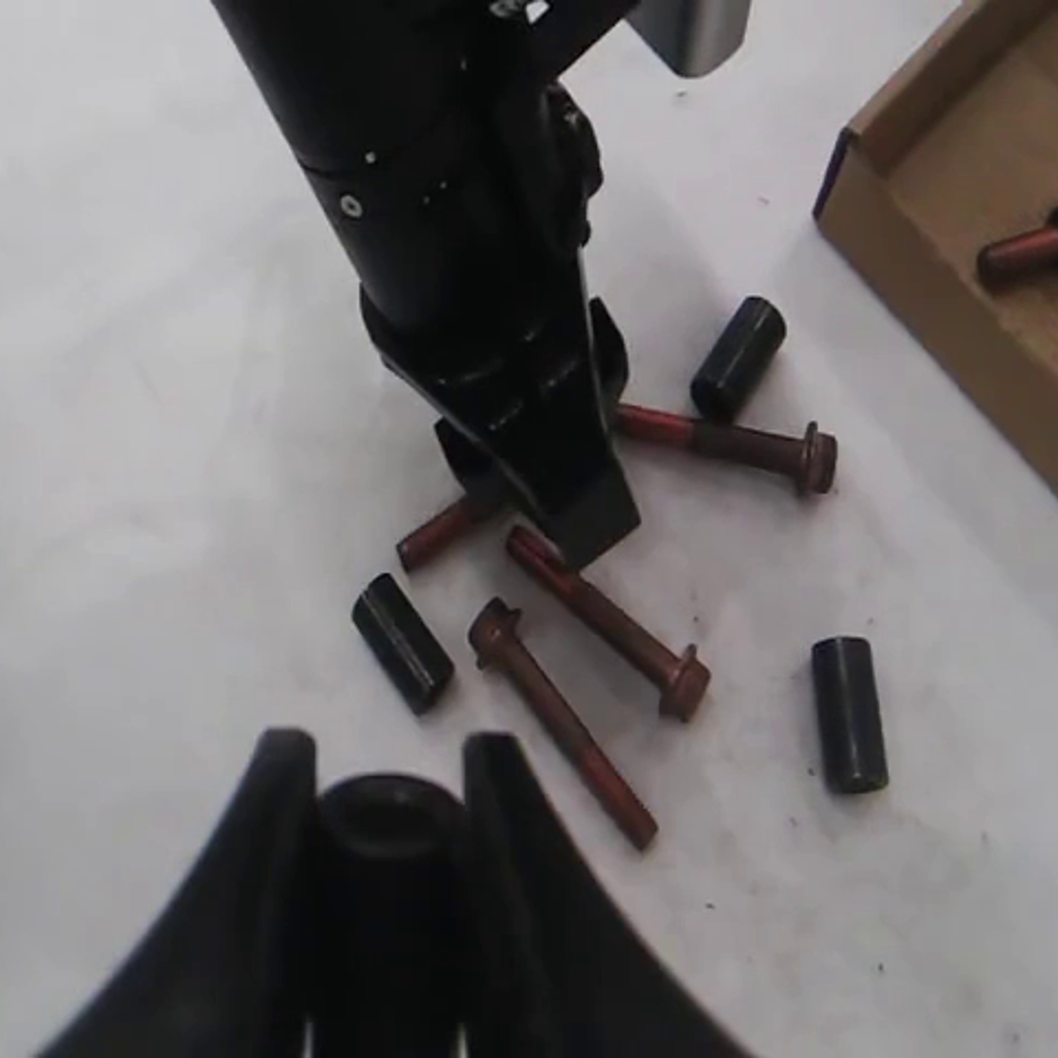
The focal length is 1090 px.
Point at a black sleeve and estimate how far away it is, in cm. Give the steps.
Position in the image: (384, 884)
Endpoints: (322, 914), (465, 918)
Size in the image = sqrt((465 - 322)^2 + (918 - 914)^2) = 143 px
True size ≈ 1.3 cm
Depth = focal length * true size / size in the image = 1090 * 1.3 / 143 = 9.9 cm
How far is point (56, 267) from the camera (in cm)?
37.8
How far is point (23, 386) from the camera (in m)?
0.365
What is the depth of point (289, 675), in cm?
31.9
